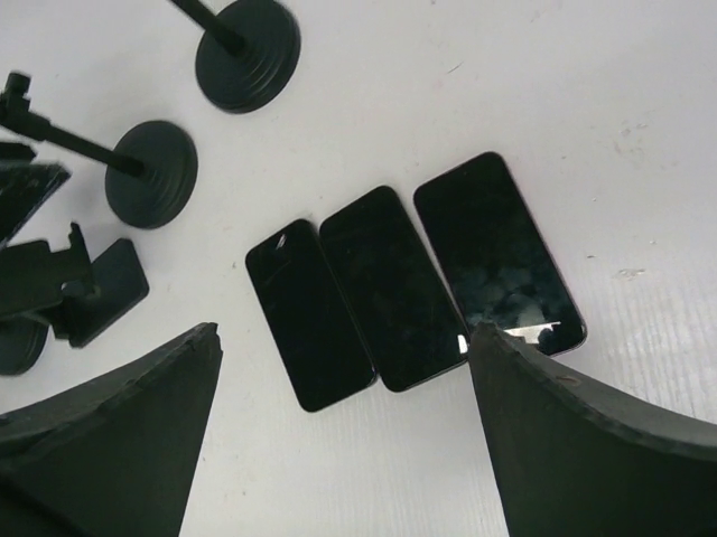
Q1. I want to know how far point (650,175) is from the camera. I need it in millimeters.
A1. 304 millimeters.

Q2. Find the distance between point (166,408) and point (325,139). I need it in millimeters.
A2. 340 millimeters.

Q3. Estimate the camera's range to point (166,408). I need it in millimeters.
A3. 95 millimeters.

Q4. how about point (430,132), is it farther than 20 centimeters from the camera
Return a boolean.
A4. True

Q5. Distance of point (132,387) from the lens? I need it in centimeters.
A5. 9.1 centimeters.

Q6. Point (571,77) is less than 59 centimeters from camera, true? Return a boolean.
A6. True

